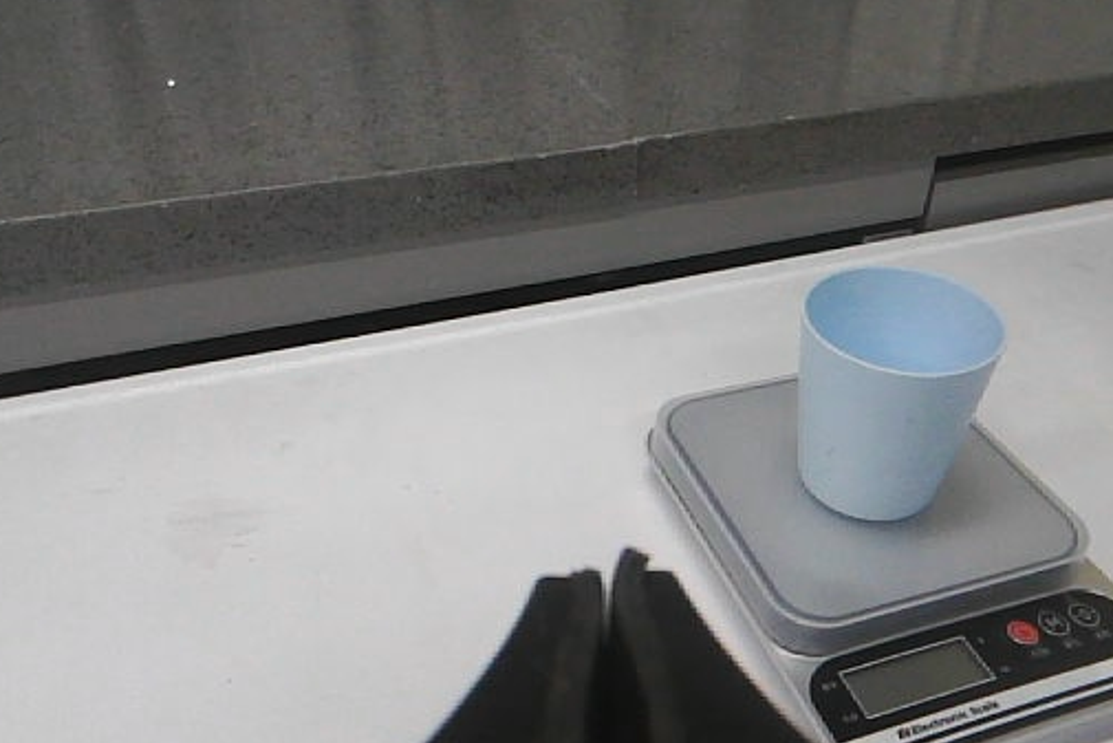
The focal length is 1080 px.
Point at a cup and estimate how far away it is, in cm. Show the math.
Pixel: (902, 345)
Edges: (891, 518), (907, 270)
Size in pixels = √((907 - 891)² + (518 - 270)²) = 249 px
True size ≈ 10.0 cm
Distance = focal length · true size / size in pixels = 1080 · 10.0 / 249 = 43.4 cm
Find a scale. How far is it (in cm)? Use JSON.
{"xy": [951, 642], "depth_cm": 41.1}
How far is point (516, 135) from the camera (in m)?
0.588
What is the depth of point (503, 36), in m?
0.717
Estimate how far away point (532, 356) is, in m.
0.591
